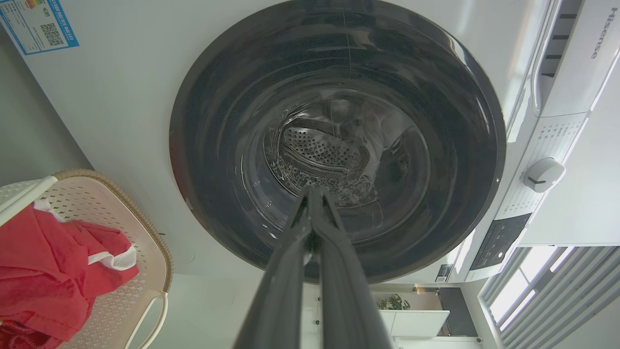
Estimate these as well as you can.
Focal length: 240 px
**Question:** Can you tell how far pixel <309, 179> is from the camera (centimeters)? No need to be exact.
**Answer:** 44 centimeters

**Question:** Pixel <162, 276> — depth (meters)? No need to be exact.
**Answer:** 0.46 meters

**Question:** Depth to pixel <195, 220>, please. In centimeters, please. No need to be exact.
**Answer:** 48 centimeters

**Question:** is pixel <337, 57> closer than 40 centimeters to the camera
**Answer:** yes

